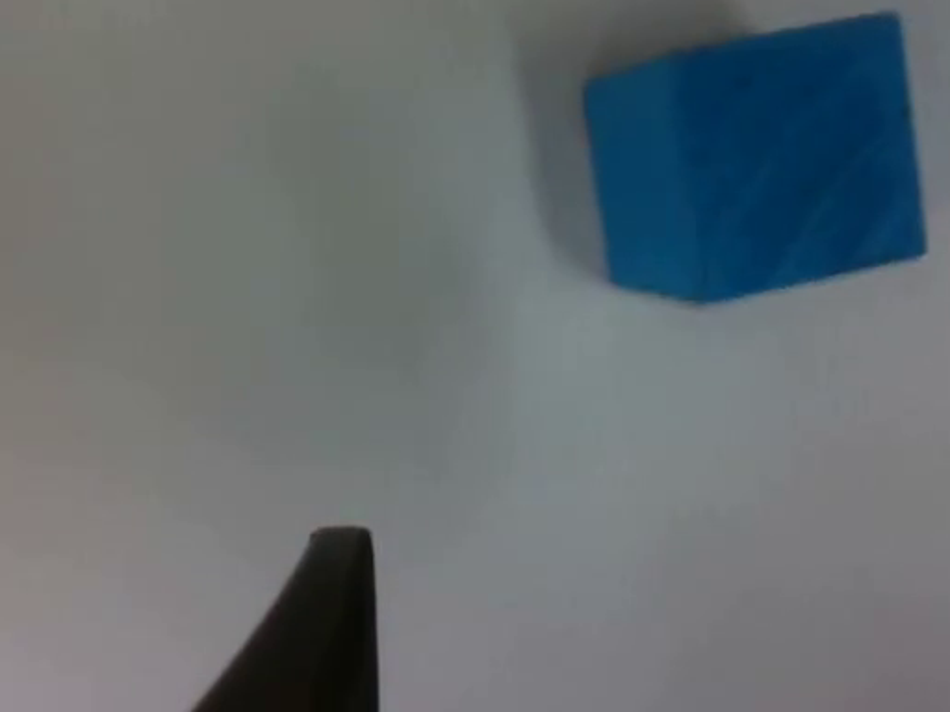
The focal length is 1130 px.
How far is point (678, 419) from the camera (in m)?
0.276
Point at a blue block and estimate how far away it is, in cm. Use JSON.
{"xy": [756, 156], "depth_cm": 21.7}
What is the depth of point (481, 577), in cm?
27.0
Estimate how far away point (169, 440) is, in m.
0.255
